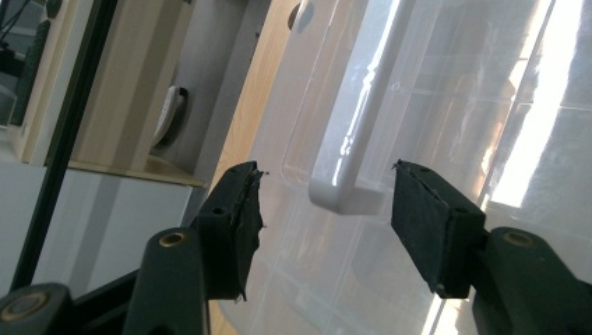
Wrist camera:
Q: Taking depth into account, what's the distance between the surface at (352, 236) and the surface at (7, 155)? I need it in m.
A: 1.354 m.
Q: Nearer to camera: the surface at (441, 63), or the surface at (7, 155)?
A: The surface at (441, 63).
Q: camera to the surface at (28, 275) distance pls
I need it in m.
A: 0.878 m.
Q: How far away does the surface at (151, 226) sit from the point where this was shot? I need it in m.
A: 1.442 m.
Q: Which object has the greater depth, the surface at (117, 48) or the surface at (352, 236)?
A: The surface at (117, 48).
